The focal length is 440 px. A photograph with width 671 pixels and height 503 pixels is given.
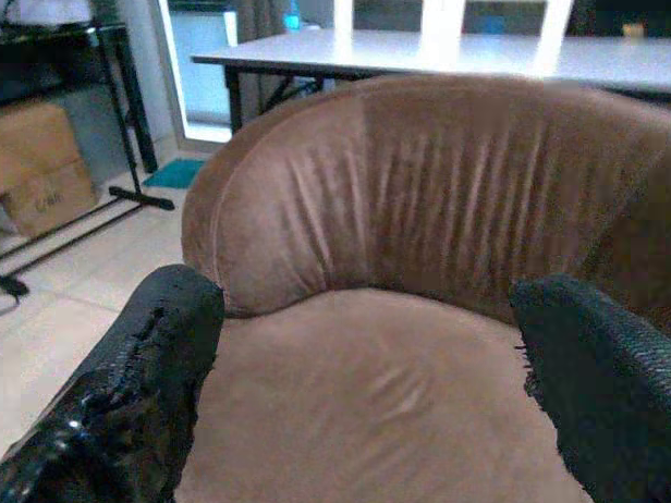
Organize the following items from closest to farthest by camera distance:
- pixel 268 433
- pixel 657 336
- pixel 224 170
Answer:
pixel 657 336
pixel 268 433
pixel 224 170

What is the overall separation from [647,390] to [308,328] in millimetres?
665

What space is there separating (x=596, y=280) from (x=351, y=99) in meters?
0.48

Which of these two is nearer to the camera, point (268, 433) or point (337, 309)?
point (268, 433)

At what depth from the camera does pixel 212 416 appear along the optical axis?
576 mm

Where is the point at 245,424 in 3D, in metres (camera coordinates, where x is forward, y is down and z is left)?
(0.558, 0.218, 0.113)

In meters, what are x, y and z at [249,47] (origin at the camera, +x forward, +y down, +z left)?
(1.097, -0.509, 0.212)

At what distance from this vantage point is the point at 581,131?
64.6 centimetres

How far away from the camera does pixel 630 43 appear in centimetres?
112.4

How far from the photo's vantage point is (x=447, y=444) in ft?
1.72

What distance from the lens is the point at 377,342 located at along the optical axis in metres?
0.68

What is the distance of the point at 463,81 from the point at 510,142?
0.471 ft

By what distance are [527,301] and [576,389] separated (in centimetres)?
2.2

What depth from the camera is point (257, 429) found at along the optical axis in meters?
0.55

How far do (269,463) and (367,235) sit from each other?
40.5 centimetres

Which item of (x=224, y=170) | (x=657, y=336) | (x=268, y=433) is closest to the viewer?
(x=657, y=336)

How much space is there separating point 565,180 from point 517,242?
11.3 cm

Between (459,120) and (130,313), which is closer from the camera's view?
(130,313)

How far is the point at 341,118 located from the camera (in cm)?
75.5

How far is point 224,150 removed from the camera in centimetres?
72.6

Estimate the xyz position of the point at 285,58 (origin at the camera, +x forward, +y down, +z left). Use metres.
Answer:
(0.961, -0.421, 0.107)

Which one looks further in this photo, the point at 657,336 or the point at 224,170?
the point at 224,170

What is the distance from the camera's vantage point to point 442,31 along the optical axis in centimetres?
136.5
